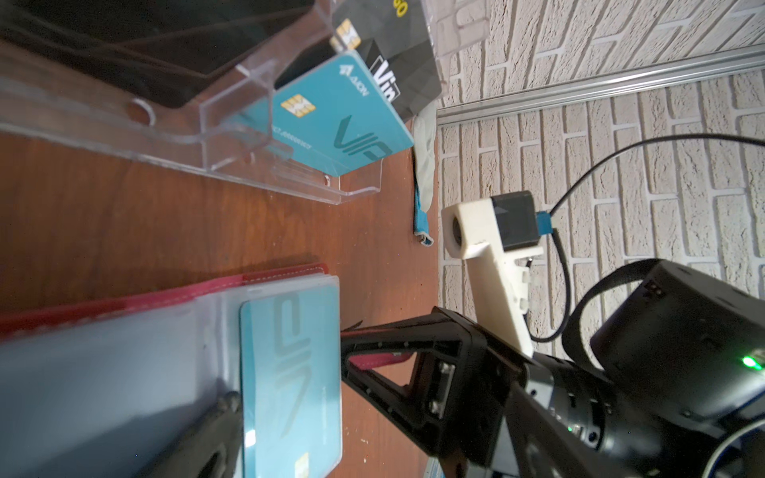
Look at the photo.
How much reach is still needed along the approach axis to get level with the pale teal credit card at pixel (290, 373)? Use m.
0.020

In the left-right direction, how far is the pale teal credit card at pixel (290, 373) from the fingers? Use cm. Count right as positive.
-3.6

